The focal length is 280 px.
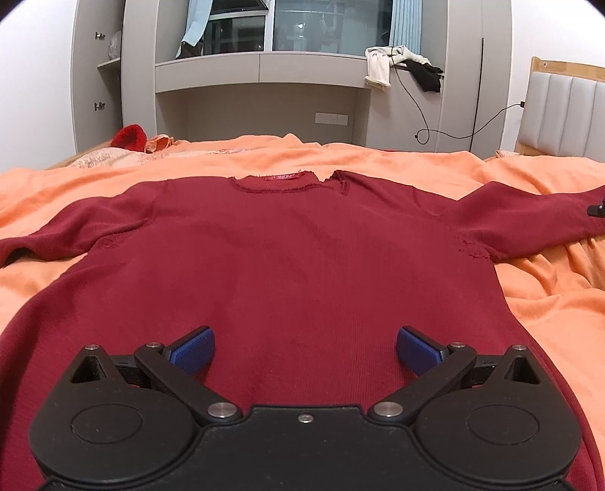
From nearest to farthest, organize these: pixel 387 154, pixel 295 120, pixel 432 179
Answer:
pixel 432 179
pixel 387 154
pixel 295 120

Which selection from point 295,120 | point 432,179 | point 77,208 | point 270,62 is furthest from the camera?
point 295,120

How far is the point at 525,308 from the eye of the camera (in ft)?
0.696

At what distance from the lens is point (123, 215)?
1.008ft

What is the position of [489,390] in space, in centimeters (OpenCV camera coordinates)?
(5.0, 3.6, 6.1)

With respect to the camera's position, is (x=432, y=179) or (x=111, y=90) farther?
(x=111, y=90)

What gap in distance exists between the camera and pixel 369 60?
134.4 centimetres

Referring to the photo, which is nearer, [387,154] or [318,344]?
[318,344]

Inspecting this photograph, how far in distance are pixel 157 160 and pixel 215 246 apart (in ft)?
1.255

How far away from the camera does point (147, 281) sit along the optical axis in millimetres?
198

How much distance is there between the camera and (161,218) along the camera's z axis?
305mm

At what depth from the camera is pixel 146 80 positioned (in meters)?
1.351

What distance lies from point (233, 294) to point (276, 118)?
2181 mm

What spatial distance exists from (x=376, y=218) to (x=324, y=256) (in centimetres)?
9.2

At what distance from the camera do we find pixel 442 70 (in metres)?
1.378

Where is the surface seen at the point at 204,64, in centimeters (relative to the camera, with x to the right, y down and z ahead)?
(-64.1, -121.8, 135.2)

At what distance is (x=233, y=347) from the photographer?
0.159 m

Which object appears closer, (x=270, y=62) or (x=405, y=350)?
(x=405, y=350)

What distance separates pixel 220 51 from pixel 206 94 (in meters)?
0.467

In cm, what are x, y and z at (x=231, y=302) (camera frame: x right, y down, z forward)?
(-5.3, 2.9, 19.1)

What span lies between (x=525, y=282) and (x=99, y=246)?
0.469 metres

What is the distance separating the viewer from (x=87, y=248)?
247 mm

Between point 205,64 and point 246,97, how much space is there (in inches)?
23.63
